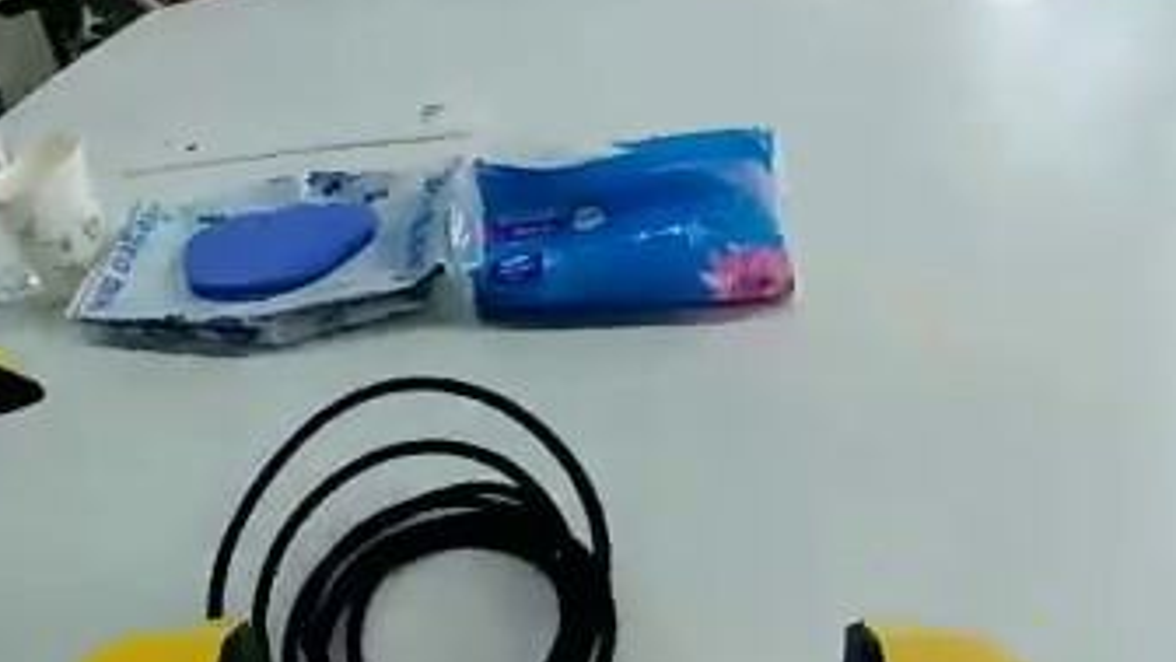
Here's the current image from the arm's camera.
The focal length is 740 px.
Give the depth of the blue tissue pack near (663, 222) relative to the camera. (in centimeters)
30.9 cm
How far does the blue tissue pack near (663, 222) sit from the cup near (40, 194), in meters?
0.335 m
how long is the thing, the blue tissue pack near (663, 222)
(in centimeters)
13.1 cm
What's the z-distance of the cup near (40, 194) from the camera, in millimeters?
347 mm
